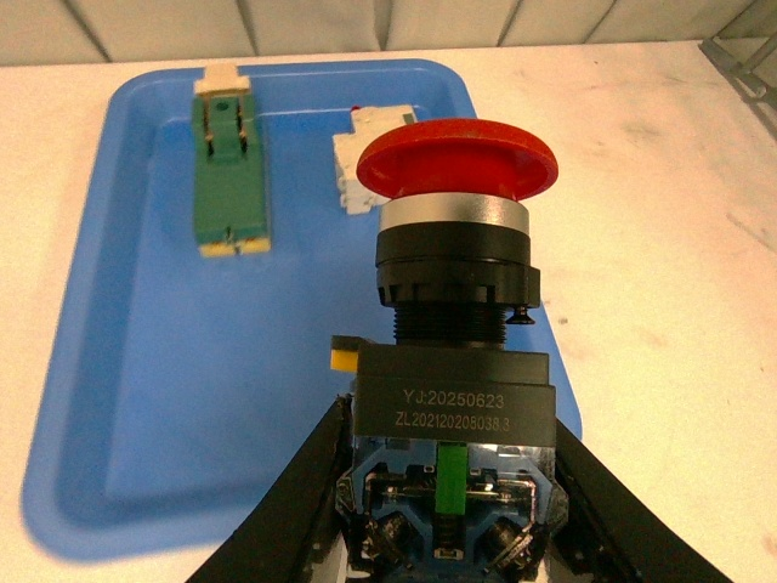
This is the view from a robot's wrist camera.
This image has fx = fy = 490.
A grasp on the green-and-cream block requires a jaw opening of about 1.6 inches.
